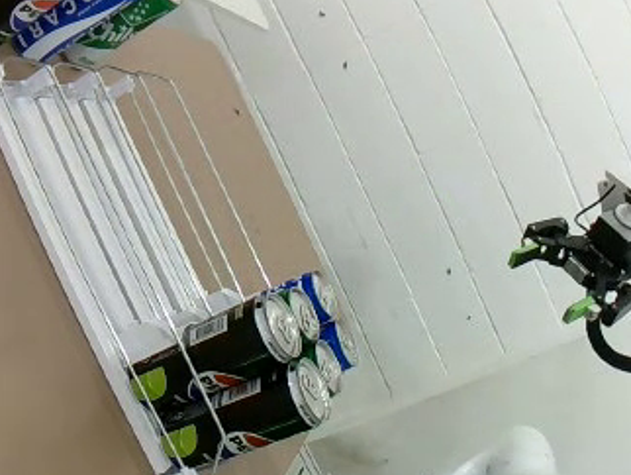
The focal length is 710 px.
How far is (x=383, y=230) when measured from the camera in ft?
6.990

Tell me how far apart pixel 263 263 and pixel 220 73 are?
352mm

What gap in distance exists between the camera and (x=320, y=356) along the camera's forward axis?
1.965 ft

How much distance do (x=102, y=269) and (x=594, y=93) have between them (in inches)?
67.43

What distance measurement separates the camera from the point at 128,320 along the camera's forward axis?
59.6 centimetres

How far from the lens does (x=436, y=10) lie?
196.0 cm

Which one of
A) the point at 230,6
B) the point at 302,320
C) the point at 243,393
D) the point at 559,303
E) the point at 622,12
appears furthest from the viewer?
the point at 559,303

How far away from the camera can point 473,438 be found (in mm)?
2207

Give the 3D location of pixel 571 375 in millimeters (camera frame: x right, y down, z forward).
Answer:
(802, 418, 2097)

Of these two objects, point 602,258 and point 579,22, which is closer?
point 602,258

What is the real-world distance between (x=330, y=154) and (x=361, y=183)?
0.128 meters

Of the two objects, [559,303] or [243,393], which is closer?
[243,393]

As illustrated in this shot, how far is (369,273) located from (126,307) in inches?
63.29

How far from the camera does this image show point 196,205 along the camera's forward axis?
33.01 inches

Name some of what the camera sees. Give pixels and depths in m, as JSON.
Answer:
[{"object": "rack", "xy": [95, 156], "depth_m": 0.659}]

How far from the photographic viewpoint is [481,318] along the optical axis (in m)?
2.126

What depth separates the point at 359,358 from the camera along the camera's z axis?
2242mm

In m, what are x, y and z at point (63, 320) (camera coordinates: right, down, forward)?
(-0.196, 0.062, 0.527)
